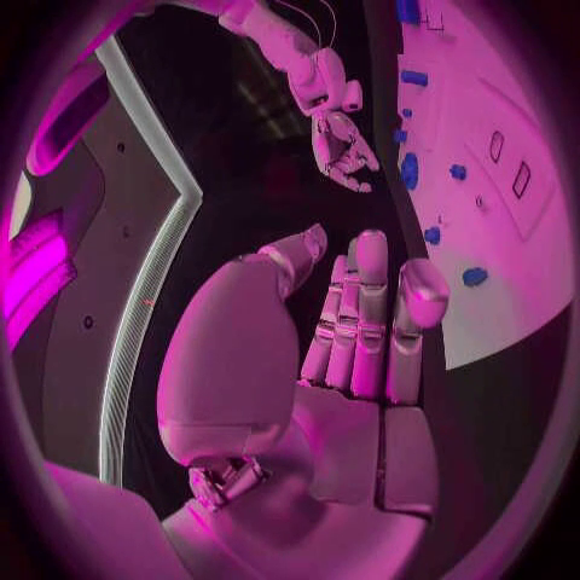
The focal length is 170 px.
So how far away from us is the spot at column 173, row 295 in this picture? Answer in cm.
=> about 105.1 cm
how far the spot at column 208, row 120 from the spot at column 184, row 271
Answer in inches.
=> about 42.2 in
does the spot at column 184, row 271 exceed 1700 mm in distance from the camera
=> no
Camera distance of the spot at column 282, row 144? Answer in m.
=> about 1.164 m
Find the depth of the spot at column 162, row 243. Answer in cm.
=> about 108.2 cm
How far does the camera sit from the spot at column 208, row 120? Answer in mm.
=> about 1008 mm
